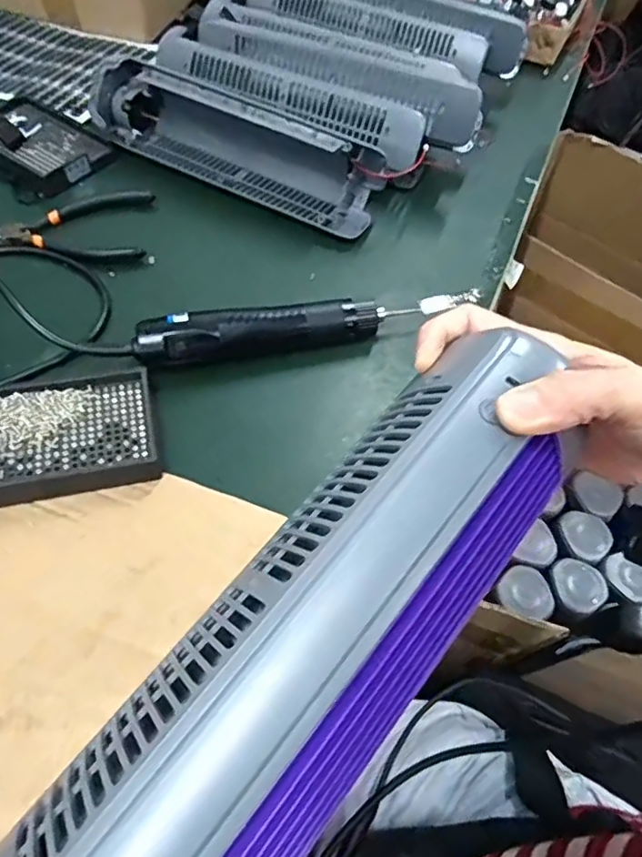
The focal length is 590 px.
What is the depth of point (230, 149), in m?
0.560
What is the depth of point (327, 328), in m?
0.467
